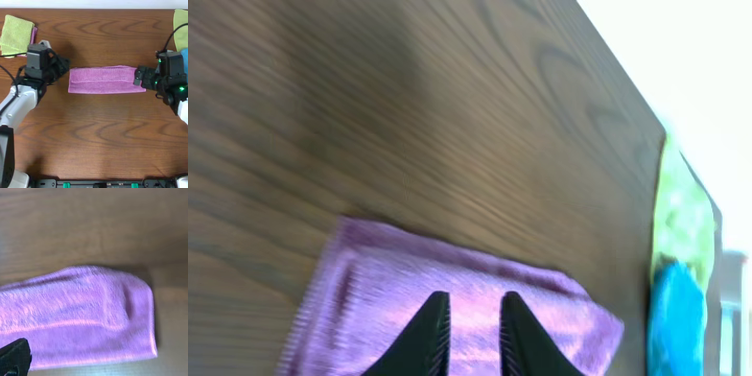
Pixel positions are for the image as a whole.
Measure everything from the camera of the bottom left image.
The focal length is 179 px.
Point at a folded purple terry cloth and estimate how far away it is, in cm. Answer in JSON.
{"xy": [49, 320], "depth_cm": 22.8}
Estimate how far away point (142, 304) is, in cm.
21.0
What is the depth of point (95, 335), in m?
0.216
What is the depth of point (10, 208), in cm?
29.8
